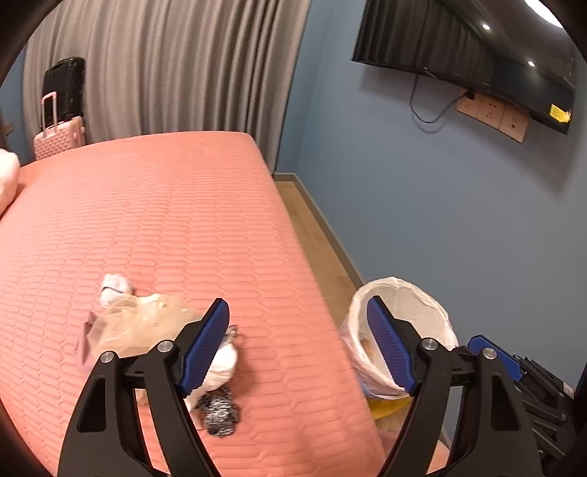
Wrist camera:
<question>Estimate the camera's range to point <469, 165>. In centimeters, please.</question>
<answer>47.8 centimeters</answer>
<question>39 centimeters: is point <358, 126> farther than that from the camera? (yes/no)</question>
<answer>yes</answer>
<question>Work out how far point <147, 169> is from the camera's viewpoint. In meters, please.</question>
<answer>0.626 meters</answer>
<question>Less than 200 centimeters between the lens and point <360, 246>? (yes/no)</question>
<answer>yes</answer>
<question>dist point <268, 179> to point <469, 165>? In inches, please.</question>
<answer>24.8 inches</answer>
